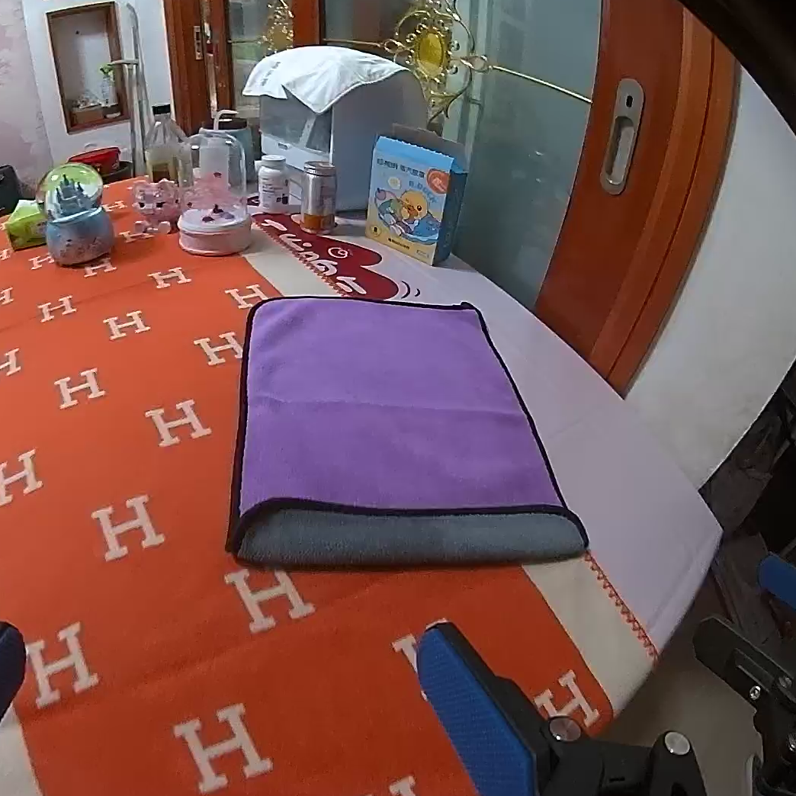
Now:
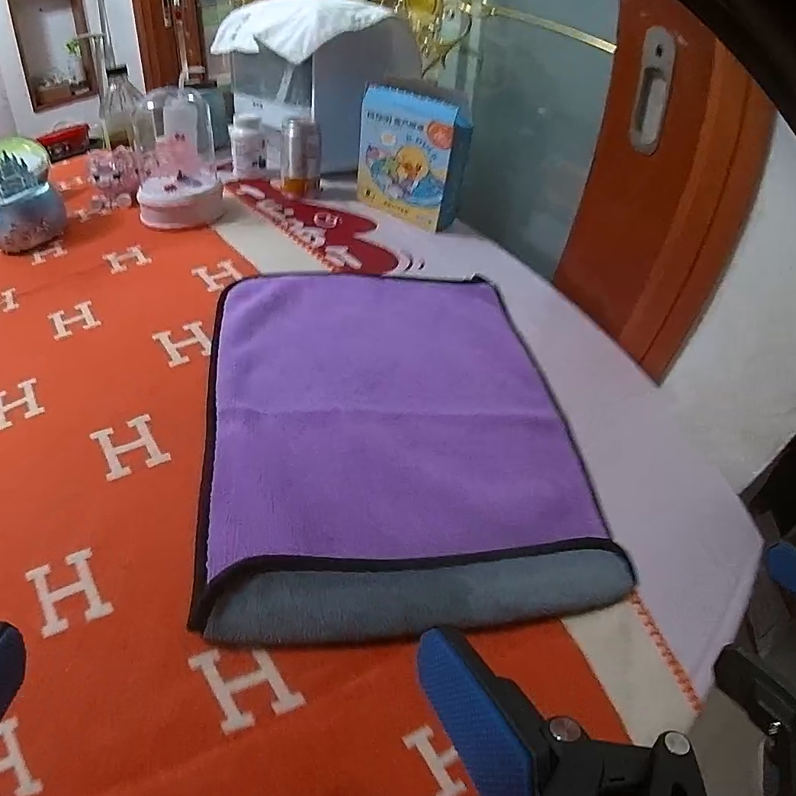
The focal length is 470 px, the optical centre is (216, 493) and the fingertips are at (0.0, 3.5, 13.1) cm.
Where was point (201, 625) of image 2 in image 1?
[236, 547]
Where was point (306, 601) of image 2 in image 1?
[317, 533]
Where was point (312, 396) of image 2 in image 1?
[325, 391]
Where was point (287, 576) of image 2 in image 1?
[302, 514]
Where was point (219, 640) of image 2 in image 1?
[249, 559]
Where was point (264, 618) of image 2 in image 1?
[285, 544]
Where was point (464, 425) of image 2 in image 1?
[447, 417]
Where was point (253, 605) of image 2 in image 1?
[276, 533]
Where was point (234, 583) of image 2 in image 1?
[262, 516]
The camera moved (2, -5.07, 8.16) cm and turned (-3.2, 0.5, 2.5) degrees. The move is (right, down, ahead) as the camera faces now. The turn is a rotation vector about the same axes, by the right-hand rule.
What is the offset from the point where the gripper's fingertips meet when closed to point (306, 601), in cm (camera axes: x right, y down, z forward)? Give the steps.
Match in image 1: (317, 533)
Lens distortion: small
Corrected for the turn = (317, 533) rotated by (3.2, -0.5, -2.5) degrees = (313, 502)
Shift in y = 502 - 601 = -99 px
Pixels from centre = 502 - 493 = 9 px
Depth = (focal length * move down - pixels from centre * move ahead) / shift = (470 * (-5.07) - 9 * 8.16) / (-99) = (-2382.9 - 73.44) / (-99) = -2456.34 / (-99) = 24.8 cm
Right of the camera: about 4.9 cm
Down from the camera: about 5.9 cm
From the fingertips = (right, down, depth) - fingertips = (4.9, 5.9, 24.8) - (0.0, 3.5, 13.1) = (4.9, 2.4, 11.7) cm
Between the fingers? no
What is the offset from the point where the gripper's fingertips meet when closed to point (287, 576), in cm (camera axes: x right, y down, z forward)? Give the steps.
Match in image 1: (302, 514)
Lens distortion: small
Corrected for the turn = (302, 514) rotated by (3.2, -0.5, -2.5) degrees = (298, 484)
Shift in y = 484 - 576 = -92 px
Pixels from centre = 484 - 493 = -9 px
Depth = (focal length * move down - pixels from centre * move ahead) / shift = (470 * (-5.07) - (-9) * 8.16) / (-92) = (-2382.9 - (-73.44)) / (-92) = -2309.46 / (-92) = 25.1 cm
Right of the camera = (x - centre x) * depth / focal length = (287 - 216) * 25.1 / 470 = 3.8 cm
Down from the camera = (y - centre y) * depth / focal length = (576 - 493) * 25.1 / 470 = 4.4 cm
From the fingertips = (right, down, depth) - fingertips = (3.8, 4.4, 25.1) - (0.0, 3.5, 13.1) = (3.8, 0.9, 12.0) cm
Between the fingers? no
